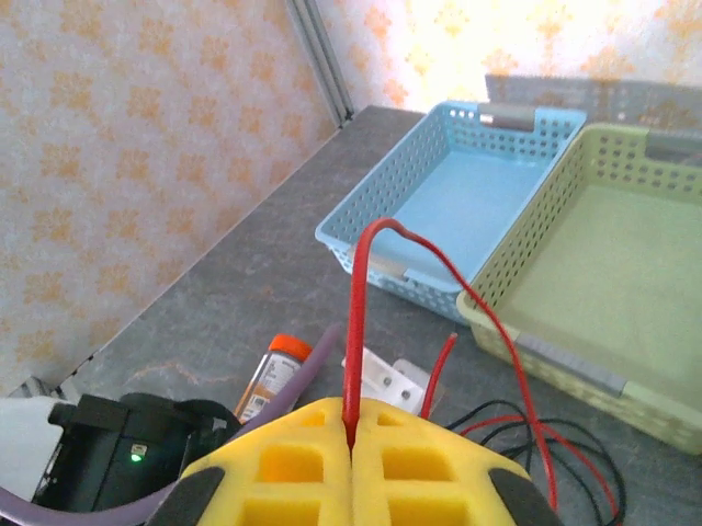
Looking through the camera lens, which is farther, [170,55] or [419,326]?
[170,55]

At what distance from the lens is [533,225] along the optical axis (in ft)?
1.494

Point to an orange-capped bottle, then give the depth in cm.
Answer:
[273,373], 44.4 cm

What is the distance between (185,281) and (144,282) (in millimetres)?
104

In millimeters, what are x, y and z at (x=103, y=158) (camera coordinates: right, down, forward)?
(-369, -148, 623)

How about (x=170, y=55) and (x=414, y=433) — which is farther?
(x=170, y=55)

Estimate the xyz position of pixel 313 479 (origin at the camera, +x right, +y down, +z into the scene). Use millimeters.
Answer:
(-7, 37, 71)

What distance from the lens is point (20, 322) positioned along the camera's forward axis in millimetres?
614

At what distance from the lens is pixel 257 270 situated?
2.092 ft

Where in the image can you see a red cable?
(360, 296)

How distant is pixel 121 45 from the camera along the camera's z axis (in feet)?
1.945

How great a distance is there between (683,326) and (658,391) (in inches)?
2.84

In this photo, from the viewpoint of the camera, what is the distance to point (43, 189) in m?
0.582

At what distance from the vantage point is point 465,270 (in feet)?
1.661

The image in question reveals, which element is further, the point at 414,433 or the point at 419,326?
the point at 419,326

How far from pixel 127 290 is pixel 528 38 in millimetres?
715

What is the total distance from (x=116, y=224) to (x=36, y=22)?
0.277m

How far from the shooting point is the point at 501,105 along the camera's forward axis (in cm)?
56.4

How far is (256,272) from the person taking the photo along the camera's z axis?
635mm
